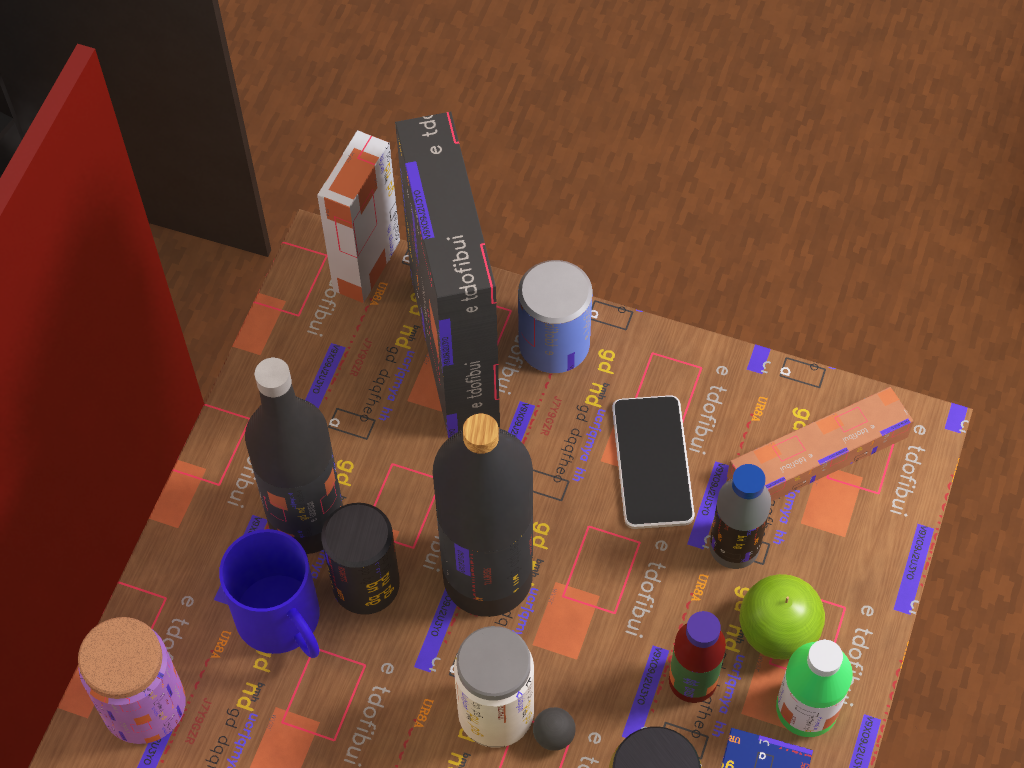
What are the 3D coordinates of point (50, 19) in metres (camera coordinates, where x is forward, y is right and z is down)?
(2.817, -0.653, -0.515)

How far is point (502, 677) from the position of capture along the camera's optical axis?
1.753m

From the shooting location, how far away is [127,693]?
1759 mm

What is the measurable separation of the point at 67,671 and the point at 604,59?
4.791 ft

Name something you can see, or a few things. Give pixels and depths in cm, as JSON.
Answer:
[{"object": "phone", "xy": [652, 462], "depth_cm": 200.0}, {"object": "bottle", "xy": [291, 458], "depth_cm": 179.3}]

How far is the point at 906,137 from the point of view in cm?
331.4

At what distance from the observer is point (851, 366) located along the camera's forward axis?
3.107 meters

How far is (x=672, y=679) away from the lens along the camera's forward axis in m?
1.872

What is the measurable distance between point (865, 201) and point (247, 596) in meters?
1.637

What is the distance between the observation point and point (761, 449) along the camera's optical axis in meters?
1.973

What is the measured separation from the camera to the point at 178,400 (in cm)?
261.9

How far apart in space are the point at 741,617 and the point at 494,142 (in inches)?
62.35

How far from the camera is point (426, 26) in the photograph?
3.435 meters

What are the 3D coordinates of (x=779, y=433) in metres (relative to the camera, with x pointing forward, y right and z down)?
(2.023, 0.272, 0.050)

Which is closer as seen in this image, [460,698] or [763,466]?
[460,698]

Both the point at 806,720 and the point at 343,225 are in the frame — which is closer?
the point at 806,720

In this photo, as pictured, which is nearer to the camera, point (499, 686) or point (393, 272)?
point (499, 686)

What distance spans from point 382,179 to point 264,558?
39.9 cm
